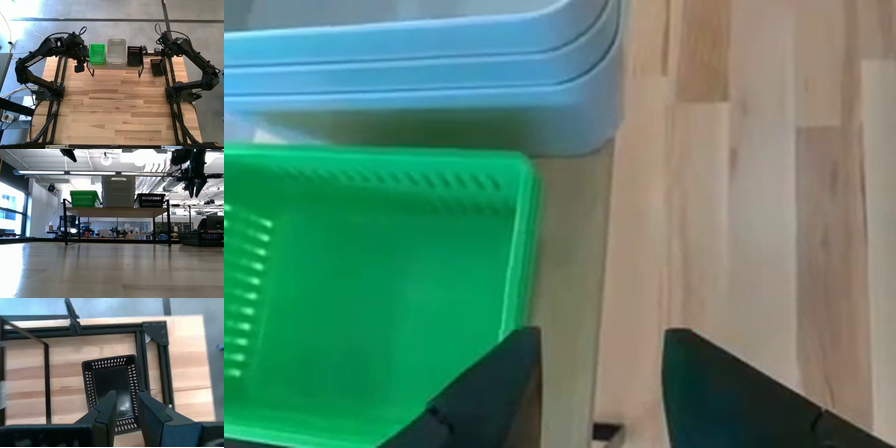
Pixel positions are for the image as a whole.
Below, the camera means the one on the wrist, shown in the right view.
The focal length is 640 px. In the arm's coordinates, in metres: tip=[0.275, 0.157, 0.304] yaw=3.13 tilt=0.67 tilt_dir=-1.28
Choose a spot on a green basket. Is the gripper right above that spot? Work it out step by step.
Green basket: at (325, 293)
Spot straight below the gripper: (686, 414)
Error right in the picture ~ -0.162 m
Error up in the picture ~ 0.053 m
Picture right, in the arm's axes = (cos(yaw), sin(yaw)) = (cos(3.13), sin(3.13)) = (-1.000, 0.012)
Picture up, in the arm's axes = (-sin(yaw), cos(yaw)) = (-0.012, -1.000)
Move = error right * picture right + error up * picture up = -0.162 * (-1.000, 0.012) + 0.053 * (-0.012, -1.000) = (0.161, -0.055) m
New position = tip + move = (0.275, 0.157) + (0.161, -0.055) = (0.436, 0.102) m
Distance to move = sqrt(0.161**2 + (-0.055)**2) = 0.170 m
Lined up (within 0.02 m)? 0.170 >= 0.02, so no
